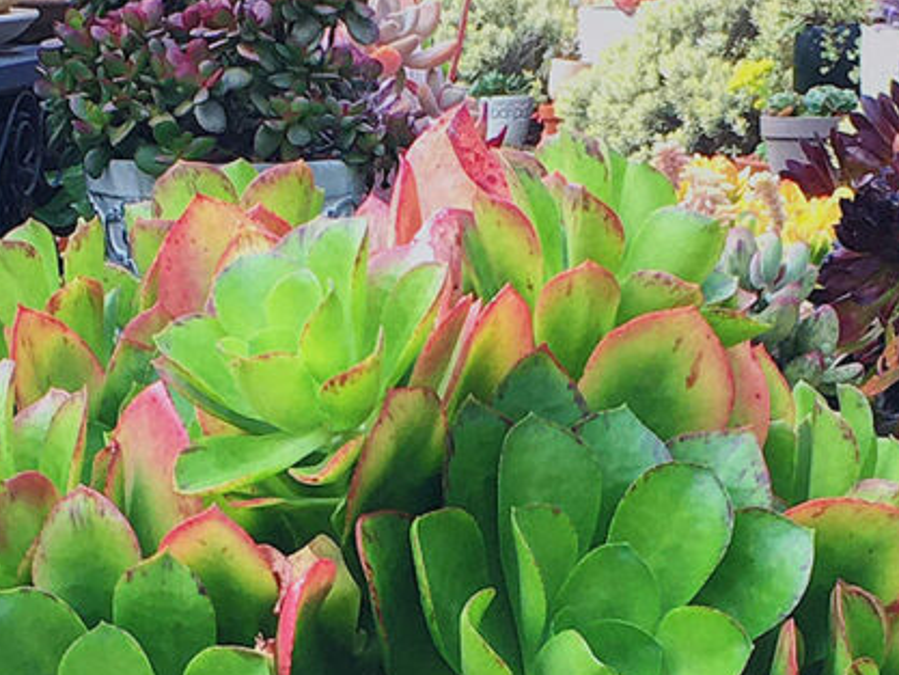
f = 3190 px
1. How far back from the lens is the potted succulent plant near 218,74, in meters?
about 2.53 m
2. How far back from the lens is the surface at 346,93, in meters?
about 2.58 m
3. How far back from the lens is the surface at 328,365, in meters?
about 1.47 m
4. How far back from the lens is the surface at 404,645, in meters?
about 1.51 m
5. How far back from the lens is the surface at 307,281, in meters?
about 1.48 m
